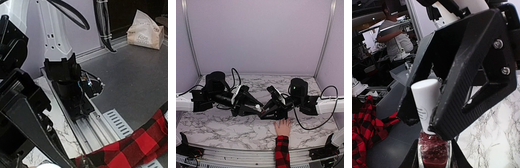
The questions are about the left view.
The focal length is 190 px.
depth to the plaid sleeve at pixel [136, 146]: 36.3cm
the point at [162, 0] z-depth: 128.5cm
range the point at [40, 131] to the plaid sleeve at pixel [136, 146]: 28.9cm
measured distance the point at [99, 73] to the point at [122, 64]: 9.5cm
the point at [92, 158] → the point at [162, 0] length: 134.3cm
